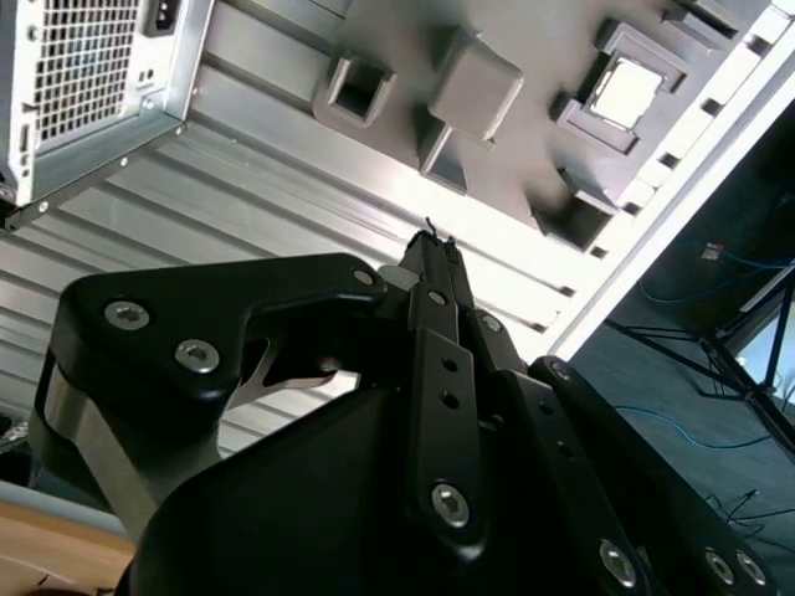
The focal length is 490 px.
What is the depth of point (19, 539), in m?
0.819
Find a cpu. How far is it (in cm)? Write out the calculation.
Pixel: (624, 91)
Edge pixels: (602, 80), (649, 106)
Apparent size = sqrt((649 - 602)**2 + (106 - 80)**2) = 54 px
Physical size ~ 3.5 cm
Depth = focal length * physical size / apparent size = 490 * 3.5 / 54 = 31.8 cm
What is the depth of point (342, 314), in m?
0.108
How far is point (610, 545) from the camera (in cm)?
6.7
